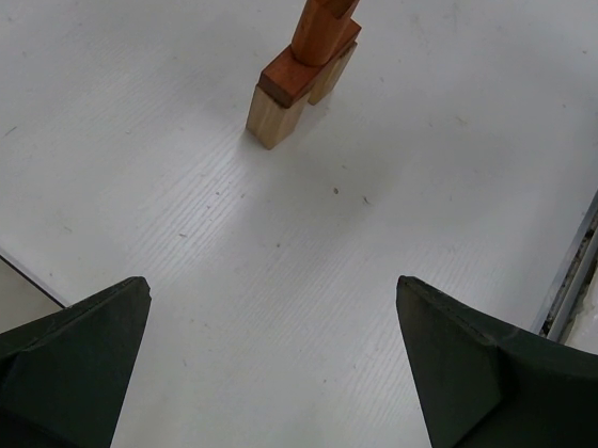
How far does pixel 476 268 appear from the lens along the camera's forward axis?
0.369m

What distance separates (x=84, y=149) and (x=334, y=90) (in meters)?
0.220

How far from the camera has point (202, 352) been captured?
29.0 centimetres

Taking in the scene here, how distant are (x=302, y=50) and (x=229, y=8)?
145mm

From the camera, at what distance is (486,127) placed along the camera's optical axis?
1.382 ft

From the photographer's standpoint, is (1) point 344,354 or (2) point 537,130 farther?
(2) point 537,130

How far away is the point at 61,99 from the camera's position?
32.1 centimetres

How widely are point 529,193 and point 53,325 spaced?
425mm

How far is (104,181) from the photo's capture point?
0.310 metres

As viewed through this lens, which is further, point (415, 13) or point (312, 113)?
point (415, 13)

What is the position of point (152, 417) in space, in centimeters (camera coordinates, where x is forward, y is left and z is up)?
(27.0, 9.8, -12.9)

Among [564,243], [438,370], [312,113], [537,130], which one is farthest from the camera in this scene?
[537,130]

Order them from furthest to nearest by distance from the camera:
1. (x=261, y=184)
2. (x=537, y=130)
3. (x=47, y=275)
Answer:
(x=537, y=130)
(x=261, y=184)
(x=47, y=275)

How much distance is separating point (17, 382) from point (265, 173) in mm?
280

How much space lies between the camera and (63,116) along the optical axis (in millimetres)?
317

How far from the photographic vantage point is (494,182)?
0.403 metres

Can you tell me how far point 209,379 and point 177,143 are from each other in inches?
7.21

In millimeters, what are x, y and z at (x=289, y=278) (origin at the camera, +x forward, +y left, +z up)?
(323, 7, -43)

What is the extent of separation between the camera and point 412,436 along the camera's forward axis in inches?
12.17

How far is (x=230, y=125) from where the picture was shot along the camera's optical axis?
1.151 ft

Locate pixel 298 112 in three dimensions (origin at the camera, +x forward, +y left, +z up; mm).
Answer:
(325, 1, 86)

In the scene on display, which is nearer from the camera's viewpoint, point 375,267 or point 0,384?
point 0,384

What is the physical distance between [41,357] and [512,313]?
372 millimetres
